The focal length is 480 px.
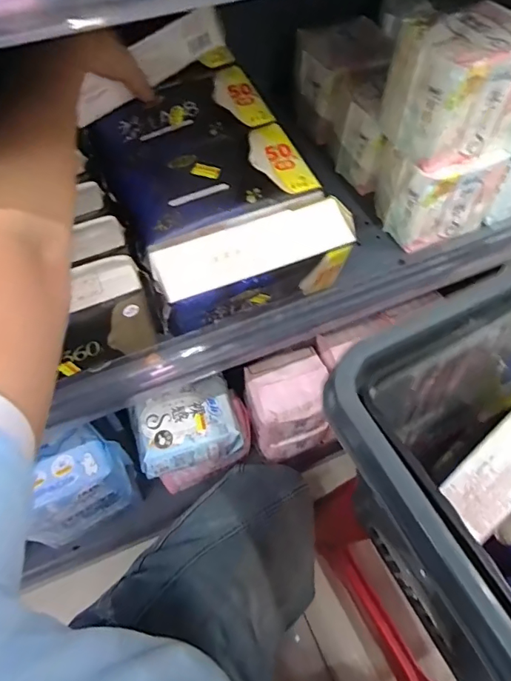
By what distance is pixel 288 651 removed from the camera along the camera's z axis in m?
0.745

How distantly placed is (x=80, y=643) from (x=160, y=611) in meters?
0.329

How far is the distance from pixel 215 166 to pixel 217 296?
130 mm

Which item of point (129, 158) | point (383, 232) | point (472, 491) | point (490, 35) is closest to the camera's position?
point (472, 491)

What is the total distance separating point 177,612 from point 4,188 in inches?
17.82

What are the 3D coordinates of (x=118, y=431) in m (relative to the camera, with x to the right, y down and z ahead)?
(-0.218, 0.145, 0.768)

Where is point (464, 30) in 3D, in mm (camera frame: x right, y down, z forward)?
(174, -257, 401)

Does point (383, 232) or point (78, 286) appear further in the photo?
point (383, 232)

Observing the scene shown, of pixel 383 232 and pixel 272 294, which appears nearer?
pixel 272 294

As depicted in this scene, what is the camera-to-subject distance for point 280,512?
656 mm

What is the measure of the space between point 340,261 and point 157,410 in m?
0.304

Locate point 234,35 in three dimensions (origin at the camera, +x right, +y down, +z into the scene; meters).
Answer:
(-0.025, -0.366, 0.580)

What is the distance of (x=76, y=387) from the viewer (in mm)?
438

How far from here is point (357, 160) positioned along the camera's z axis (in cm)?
55.6

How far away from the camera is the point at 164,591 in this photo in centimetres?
53.2

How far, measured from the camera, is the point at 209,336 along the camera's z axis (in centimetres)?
46.8

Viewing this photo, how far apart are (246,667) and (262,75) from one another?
2.265 feet

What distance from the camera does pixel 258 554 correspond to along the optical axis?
589mm

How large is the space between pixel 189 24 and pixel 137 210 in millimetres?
193

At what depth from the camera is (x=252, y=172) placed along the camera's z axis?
0.438 meters

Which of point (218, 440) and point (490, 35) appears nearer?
point (490, 35)

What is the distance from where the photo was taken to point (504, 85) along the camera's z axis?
15.95 inches

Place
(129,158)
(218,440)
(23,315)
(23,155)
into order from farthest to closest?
1. (218,440)
2. (129,158)
3. (23,155)
4. (23,315)
